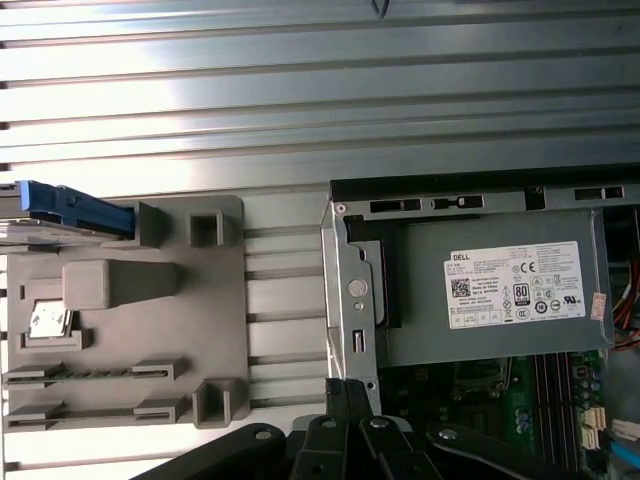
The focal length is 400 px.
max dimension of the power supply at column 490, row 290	11.8 cm
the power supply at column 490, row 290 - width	7.7 cm
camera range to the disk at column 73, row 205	24.5 cm
